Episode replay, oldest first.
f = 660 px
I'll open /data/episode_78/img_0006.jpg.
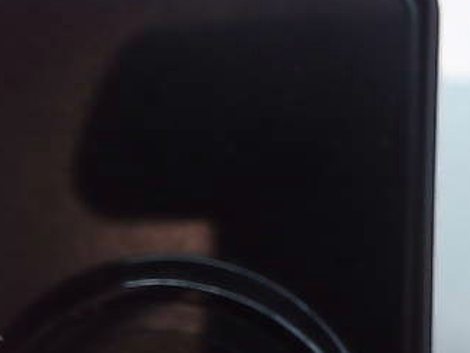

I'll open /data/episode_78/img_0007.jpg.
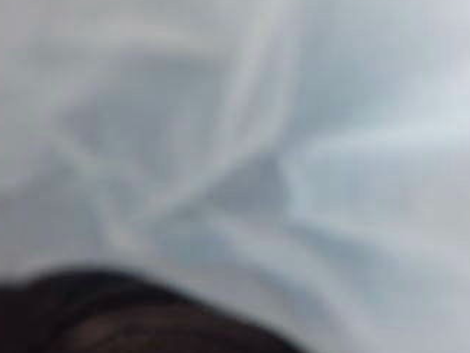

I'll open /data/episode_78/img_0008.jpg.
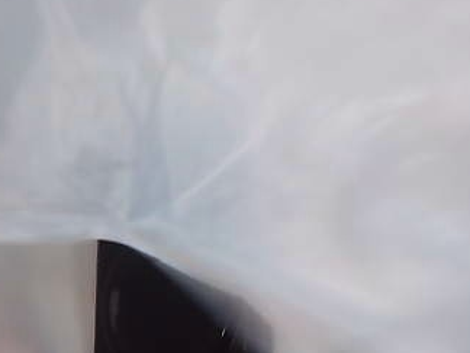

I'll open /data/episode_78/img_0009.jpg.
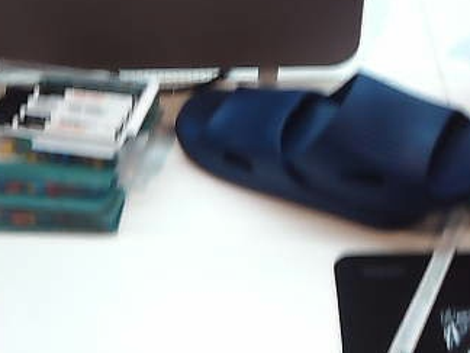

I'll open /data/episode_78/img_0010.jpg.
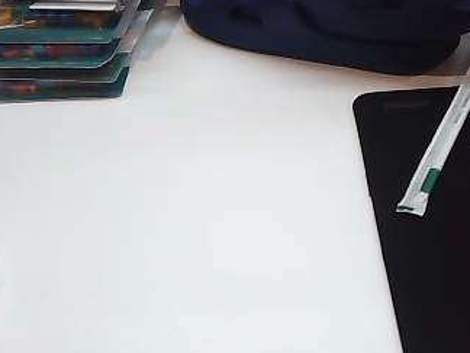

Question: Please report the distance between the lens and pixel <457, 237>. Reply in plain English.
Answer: Its depth is about 421mm.

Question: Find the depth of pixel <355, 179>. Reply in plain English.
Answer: Around 478mm.

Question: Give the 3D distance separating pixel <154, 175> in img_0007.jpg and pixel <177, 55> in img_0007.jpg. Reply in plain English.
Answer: Around 44mm, point to point.

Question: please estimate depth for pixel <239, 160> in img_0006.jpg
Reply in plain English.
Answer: Around 85mm.

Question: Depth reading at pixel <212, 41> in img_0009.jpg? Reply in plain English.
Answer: 727mm, roughly.

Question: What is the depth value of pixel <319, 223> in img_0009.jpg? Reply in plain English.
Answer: Estimated at 617mm.

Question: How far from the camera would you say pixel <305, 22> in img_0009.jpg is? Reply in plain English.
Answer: 705mm, roughly.

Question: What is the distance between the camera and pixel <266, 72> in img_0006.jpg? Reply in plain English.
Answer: Depth: 86mm.

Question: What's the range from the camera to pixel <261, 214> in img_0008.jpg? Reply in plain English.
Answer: About 244mm from the camera.

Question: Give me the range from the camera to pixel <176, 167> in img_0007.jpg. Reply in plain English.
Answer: I'd say 242mm.

